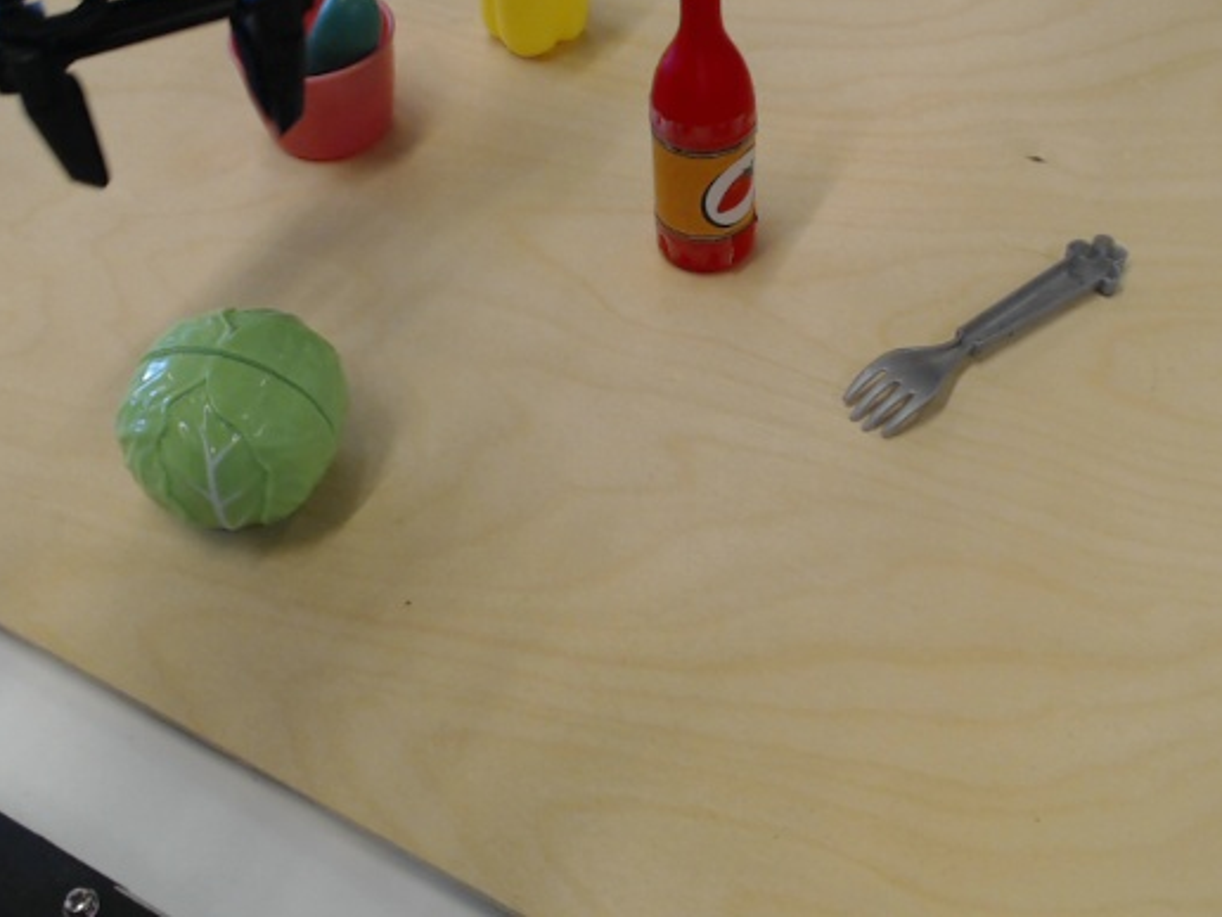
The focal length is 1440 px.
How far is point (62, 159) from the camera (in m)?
0.406
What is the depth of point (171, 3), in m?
0.396
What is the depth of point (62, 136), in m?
0.399
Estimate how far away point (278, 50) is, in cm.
40.9
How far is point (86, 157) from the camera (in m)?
0.408
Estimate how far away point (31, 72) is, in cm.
38.1
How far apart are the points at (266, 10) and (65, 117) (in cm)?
6.2
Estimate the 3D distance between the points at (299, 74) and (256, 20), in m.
0.024
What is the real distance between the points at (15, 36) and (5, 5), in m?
0.011
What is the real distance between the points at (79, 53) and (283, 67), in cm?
5.5
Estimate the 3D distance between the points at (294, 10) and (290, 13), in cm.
0.1
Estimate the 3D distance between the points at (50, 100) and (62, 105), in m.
0.003
